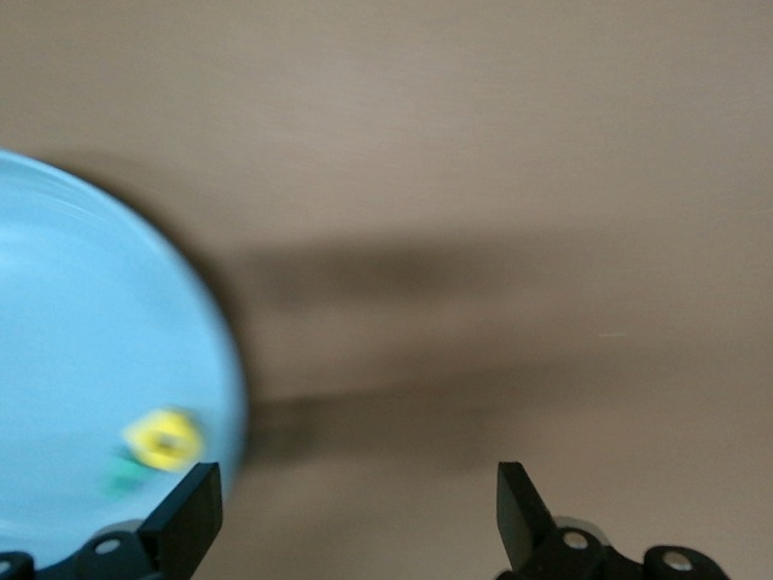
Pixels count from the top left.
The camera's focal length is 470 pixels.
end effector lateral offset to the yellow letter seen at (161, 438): 9.4cm left
